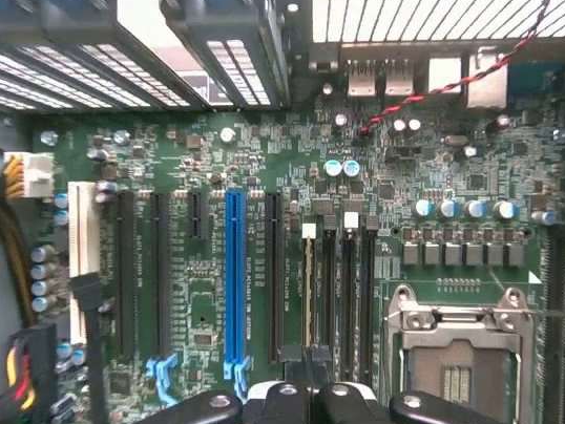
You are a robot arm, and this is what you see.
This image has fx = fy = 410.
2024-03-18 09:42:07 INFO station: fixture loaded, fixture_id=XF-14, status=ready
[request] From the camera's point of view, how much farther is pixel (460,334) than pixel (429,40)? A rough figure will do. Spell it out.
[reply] Three centimetres
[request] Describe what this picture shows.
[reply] It shows a green computer motherboard inside a metal case, seen from above, with expansion slots, memory slots, a processor socket and a black gripper at the bottom edge.
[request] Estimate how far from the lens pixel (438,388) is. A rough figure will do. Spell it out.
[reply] Twenty-one centimetres
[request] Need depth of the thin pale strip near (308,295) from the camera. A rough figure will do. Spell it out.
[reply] Twenty-one centimetres
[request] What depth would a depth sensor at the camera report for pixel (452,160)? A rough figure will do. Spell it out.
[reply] Twenty-one centimetres
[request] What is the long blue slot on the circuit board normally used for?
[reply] It is normally used for plugging an expansion card, such as a graphics card, into the computer.
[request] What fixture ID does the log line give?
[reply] The fixture ID is XF-14.
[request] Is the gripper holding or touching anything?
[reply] The gripper doesn't appear to be holding anything, though its tips are over the lower part of the board.
